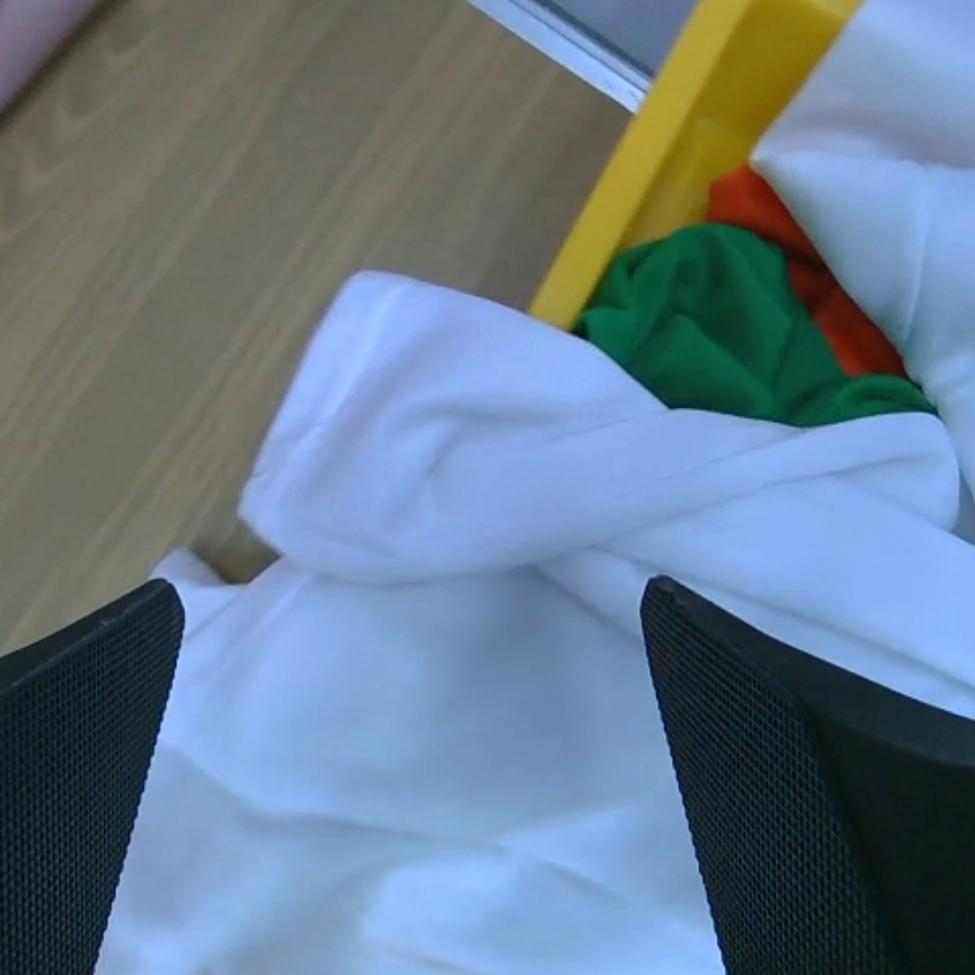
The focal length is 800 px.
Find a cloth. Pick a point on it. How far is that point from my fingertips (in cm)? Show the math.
Where the fingertips would meet: at (405, 597), depth ≈ 14.9 cm
Cloth: at (742, 202), depth ≈ 23.3 cm
Ahead = object depth - fingertip depth = 23.3 - 14.9 = 8.4 cm
Right of the fingertips ≈ 9.5 cm
Down from the fingertips ≈ -10.5 cm
Total distance = sqrt(ahead^2 + right^2 + down^2) = sqrt(8.4^2 + 9.5^2 + (-10.5)^2) = 16.5 cm
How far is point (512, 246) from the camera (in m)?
0.263
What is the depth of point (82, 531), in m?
0.268
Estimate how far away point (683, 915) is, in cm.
18.9
